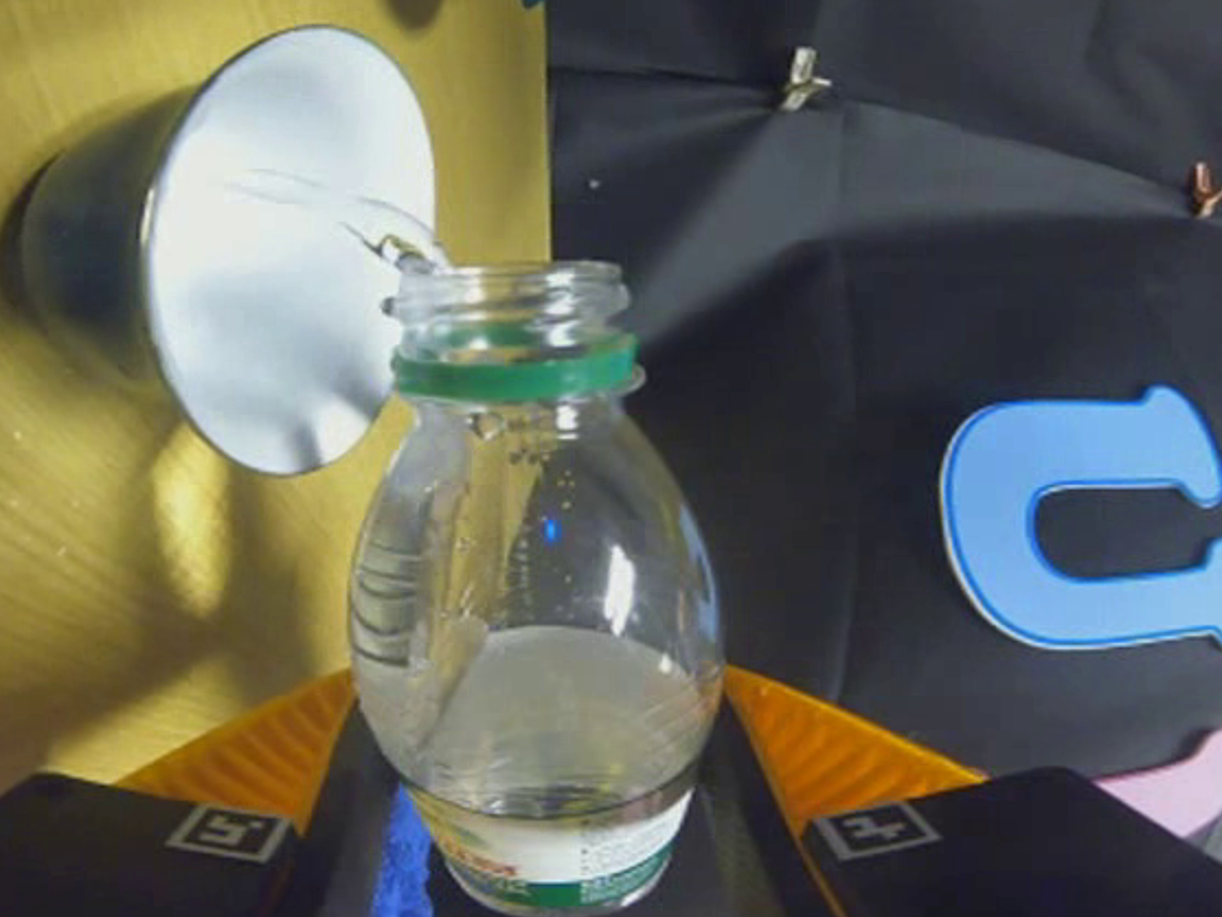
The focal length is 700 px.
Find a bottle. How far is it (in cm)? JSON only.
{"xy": [534, 580], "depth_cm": 8.7}
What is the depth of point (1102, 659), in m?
0.39
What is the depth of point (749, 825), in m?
0.08
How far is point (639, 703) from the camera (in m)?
0.09
